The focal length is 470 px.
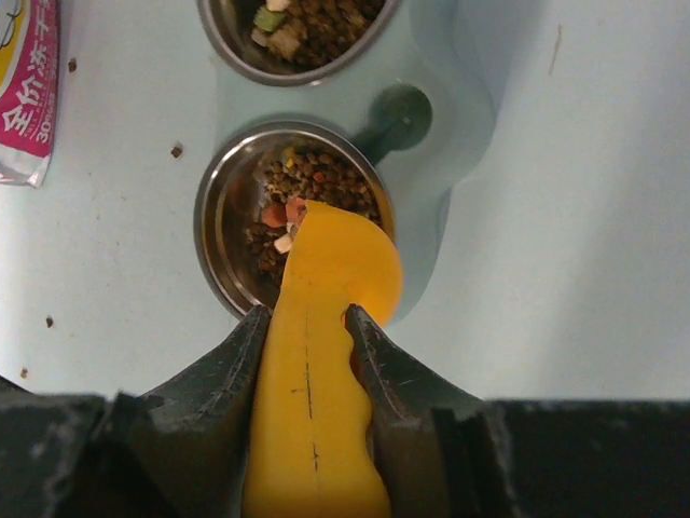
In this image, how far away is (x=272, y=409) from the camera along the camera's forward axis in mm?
85

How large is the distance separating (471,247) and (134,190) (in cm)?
27.6

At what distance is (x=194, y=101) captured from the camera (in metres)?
0.345

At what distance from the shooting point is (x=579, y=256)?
0.270 m

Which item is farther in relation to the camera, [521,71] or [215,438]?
[521,71]

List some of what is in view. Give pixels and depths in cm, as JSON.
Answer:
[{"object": "pale double-bowl stand", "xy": [452, 97], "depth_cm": 23.8}, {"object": "yellow scoop", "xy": [328, 324], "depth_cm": 12.0}]

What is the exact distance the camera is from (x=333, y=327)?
0.119 m

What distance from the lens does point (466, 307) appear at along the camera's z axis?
0.298 m

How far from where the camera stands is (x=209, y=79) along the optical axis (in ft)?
1.108

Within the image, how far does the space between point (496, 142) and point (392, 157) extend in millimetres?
70

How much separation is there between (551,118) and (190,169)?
9.95 inches

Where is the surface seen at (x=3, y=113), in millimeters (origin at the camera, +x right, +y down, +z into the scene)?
(-260, -111, 331)

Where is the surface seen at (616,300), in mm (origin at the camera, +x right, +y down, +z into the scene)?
(149, 23, 267)

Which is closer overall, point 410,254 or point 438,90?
point 438,90

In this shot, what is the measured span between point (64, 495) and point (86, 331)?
0.468 meters

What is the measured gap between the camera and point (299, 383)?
9.3cm

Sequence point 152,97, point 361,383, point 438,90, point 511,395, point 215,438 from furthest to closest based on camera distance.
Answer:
point 152,97 → point 511,395 → point 438,90 → point 361,383 → point 215,438

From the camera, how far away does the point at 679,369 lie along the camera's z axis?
26.2 cm
